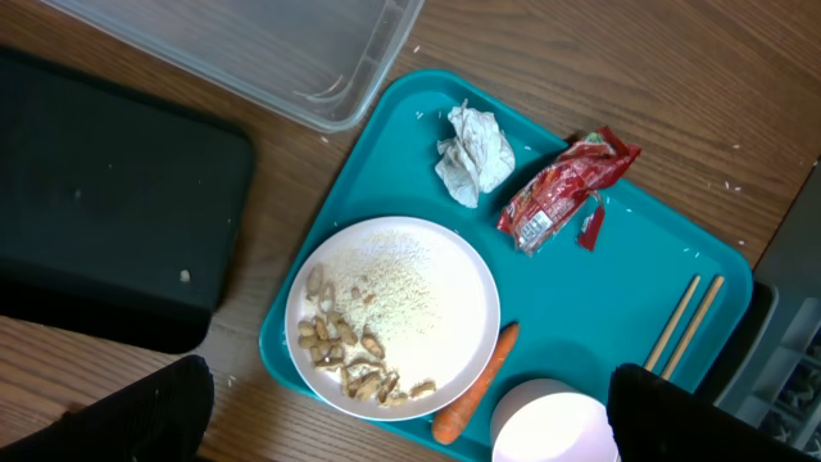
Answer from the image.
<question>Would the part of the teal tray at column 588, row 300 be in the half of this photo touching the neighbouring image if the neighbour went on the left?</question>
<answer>no</answer>
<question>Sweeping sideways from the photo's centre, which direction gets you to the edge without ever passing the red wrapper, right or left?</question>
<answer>left</answer>
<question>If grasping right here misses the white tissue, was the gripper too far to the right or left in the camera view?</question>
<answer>left</answer>
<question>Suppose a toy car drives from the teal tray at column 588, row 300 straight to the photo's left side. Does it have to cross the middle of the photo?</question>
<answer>yes</answer>
